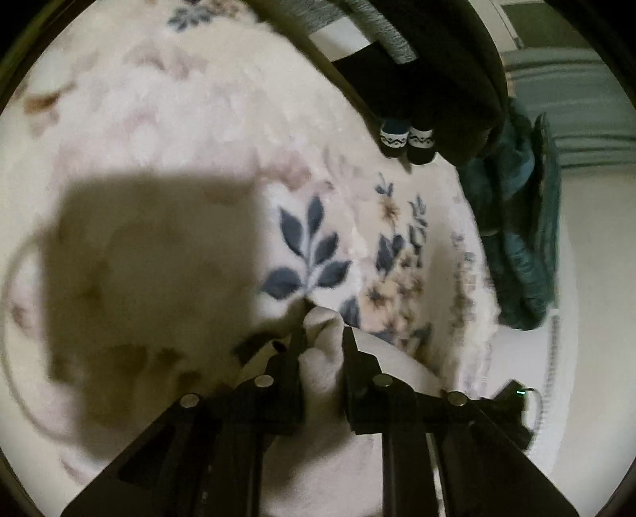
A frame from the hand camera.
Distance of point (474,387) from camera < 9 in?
No.
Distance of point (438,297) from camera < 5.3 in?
No.
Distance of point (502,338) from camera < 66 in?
Yes.
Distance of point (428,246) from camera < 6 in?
No.
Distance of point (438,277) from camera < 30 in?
Yes.
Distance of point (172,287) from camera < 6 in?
Yes.
